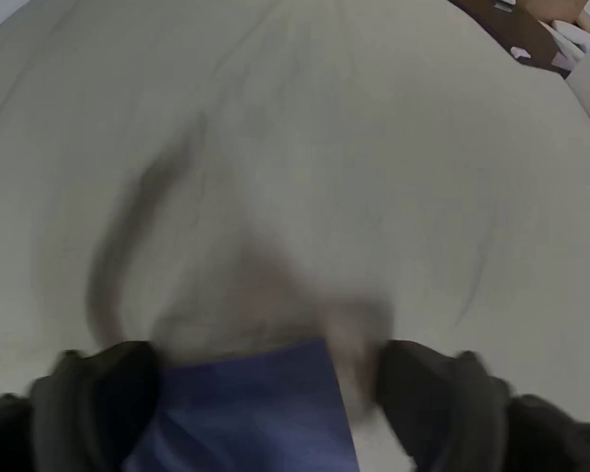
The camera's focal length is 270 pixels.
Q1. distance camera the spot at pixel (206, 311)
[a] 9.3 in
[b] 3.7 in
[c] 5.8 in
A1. [b] 3.7 in

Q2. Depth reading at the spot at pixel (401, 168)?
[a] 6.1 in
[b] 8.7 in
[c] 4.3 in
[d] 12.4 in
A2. [c] 4.3 in

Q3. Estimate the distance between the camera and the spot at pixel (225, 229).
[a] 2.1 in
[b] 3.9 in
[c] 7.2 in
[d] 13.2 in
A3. [b] 3.9 in

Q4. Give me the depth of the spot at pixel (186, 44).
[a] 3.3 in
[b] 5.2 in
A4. [b] 5.2 in

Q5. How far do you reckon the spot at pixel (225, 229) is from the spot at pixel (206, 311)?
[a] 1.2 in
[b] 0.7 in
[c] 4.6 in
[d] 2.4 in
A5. [a] 1.2 in

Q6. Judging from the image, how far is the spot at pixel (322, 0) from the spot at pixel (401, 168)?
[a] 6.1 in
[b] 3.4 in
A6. [a] 6.1 in

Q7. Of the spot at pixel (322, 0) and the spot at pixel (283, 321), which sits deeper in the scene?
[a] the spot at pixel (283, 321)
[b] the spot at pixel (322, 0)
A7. [b] the spot at pixel (322, 0)

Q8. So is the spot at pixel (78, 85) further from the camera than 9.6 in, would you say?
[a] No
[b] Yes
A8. [a] No

